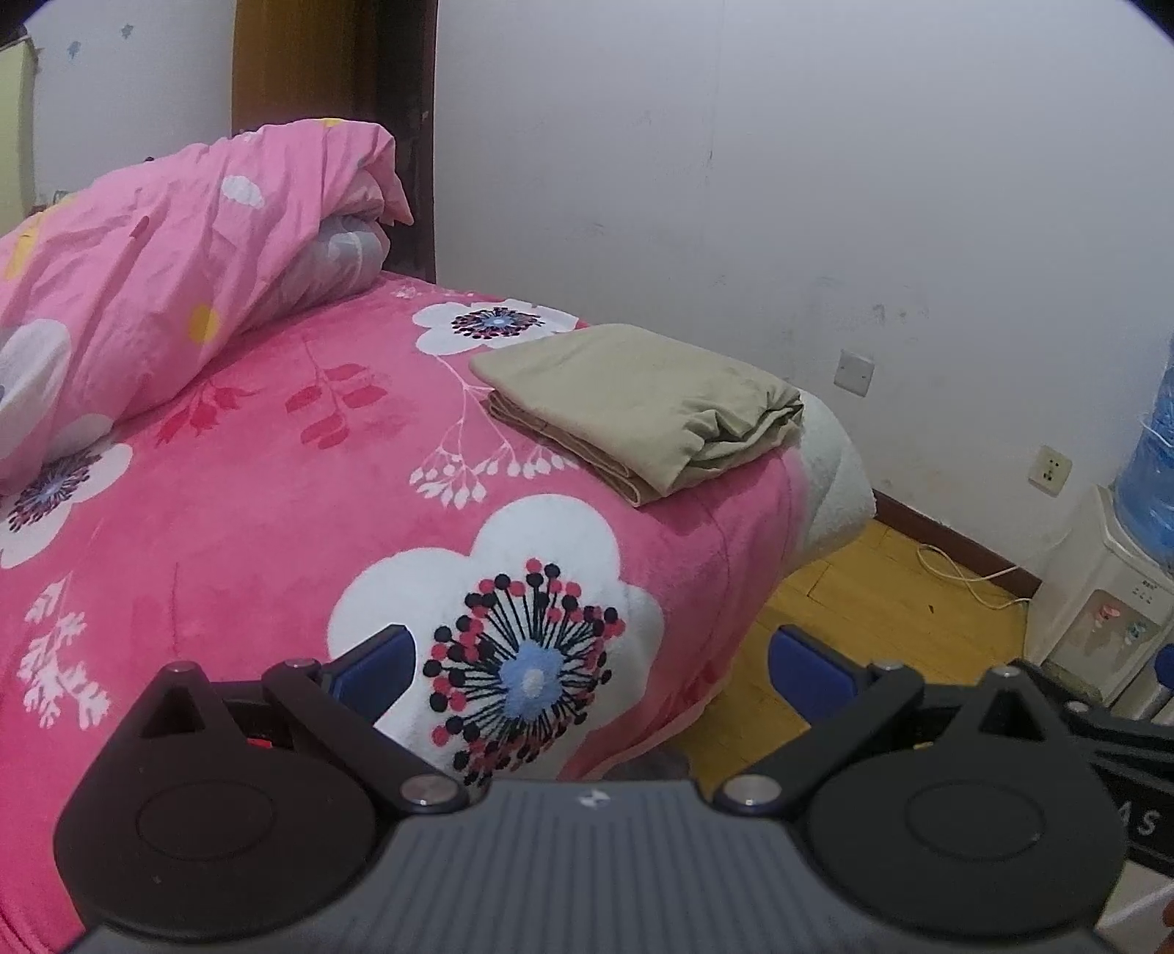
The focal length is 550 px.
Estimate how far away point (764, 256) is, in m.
1.132
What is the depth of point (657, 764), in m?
0.690
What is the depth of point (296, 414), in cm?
51.9
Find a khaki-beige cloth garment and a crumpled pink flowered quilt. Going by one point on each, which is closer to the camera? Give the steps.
Khaki-beige cloth garment: pixel (630, 399), depth ≈ 44.0 cm
Crumpled pink flowered quilt: pixel (175, 272), depth ≈ 51.4 cm
Depths: 44.0 < 51.4
Answer: khaki-beige cloth garment
